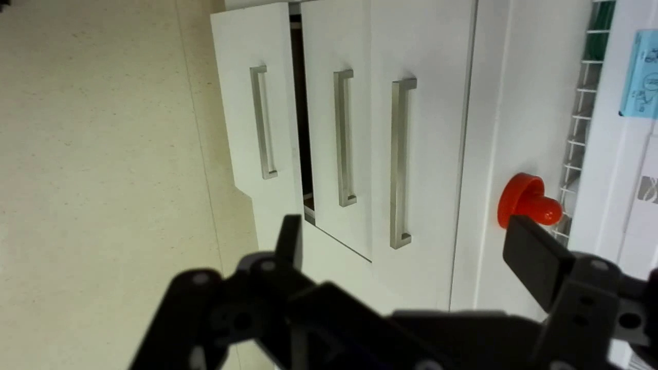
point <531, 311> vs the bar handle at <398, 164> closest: bar handle at <398, 164>
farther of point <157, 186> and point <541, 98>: point <157, 186>
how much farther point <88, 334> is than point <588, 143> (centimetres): 64.6
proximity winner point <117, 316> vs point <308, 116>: point <308, 116>
